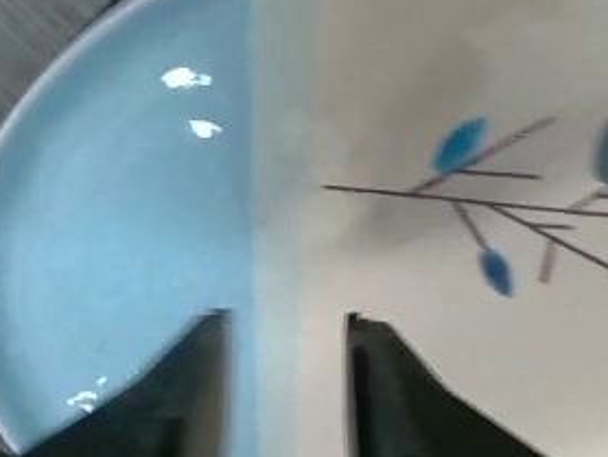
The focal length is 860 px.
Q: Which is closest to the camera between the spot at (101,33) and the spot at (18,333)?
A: spot at (101,33)
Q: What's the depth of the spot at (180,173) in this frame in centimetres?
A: 16.2
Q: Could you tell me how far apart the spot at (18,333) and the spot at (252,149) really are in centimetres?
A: 7.2
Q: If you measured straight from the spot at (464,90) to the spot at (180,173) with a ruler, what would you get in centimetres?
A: 5.5
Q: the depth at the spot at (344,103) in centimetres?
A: 15.4
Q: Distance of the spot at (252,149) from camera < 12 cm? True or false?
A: False
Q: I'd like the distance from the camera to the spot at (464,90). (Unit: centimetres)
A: 15.0
